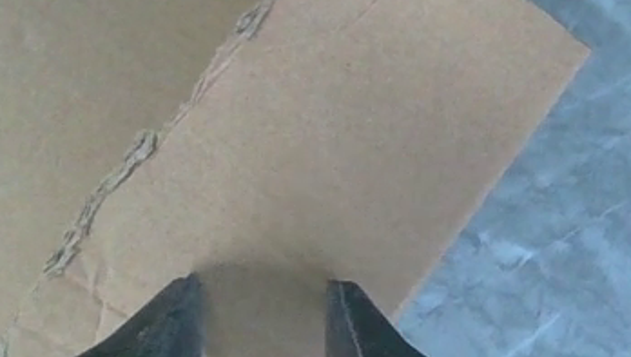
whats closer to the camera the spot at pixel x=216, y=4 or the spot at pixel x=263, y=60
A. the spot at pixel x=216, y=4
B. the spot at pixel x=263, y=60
B.
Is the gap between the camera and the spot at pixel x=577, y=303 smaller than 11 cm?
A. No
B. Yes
A.
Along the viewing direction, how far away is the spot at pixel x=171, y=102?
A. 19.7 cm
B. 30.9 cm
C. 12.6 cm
A.
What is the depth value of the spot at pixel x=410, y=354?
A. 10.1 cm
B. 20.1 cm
A.
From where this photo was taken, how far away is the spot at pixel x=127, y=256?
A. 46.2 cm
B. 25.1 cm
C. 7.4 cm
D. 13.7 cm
D.
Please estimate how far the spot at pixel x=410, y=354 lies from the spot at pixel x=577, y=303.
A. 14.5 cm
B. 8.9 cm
A.
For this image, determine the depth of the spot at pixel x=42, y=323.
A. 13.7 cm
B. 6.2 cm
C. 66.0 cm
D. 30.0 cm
A.
